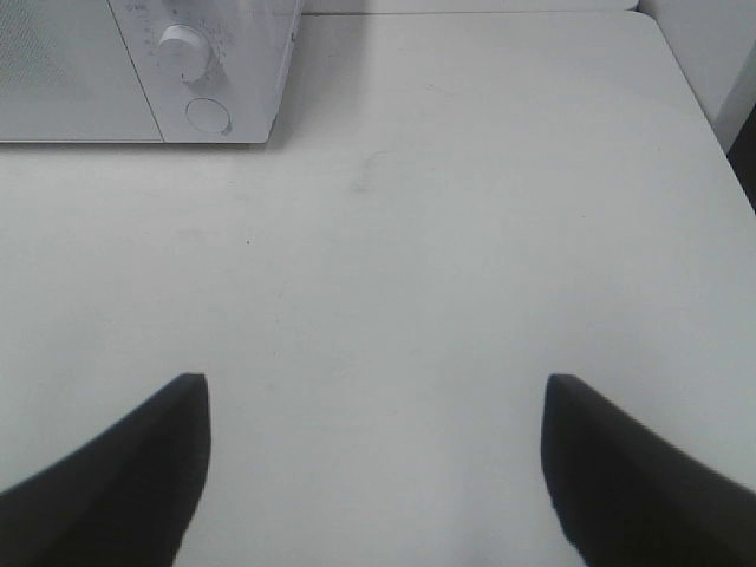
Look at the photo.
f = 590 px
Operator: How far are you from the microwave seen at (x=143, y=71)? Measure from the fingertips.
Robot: approx. 16.9 in
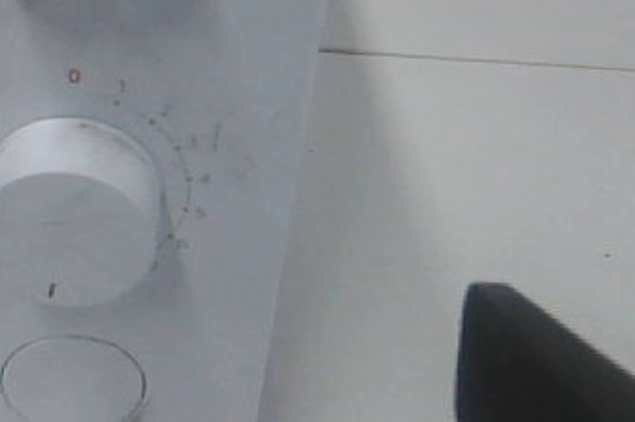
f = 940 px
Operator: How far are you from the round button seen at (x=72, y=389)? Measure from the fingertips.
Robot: approx. 4.8 in
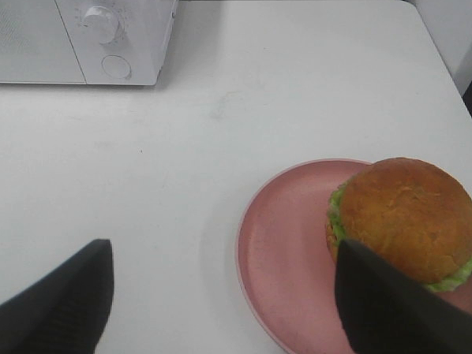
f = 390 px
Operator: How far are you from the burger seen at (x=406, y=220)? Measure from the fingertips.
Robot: approx. 8.6 in
